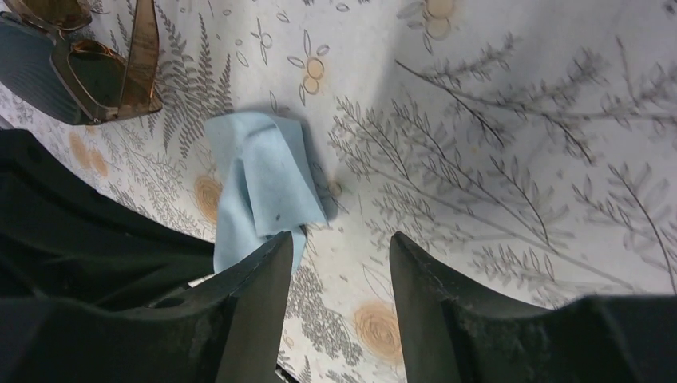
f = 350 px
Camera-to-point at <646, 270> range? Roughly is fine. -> approximately 0.11 m
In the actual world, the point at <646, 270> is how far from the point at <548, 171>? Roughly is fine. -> approximately 0.04 m
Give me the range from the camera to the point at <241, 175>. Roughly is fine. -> approximately 0.19 m
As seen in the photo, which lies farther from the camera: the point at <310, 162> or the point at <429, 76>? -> the point at <310, 162>
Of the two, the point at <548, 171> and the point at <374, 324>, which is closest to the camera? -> the point at <548, 171>
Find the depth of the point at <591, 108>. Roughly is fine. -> approximately 0.11 m
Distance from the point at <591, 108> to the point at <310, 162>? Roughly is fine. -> approximately 0.12 m
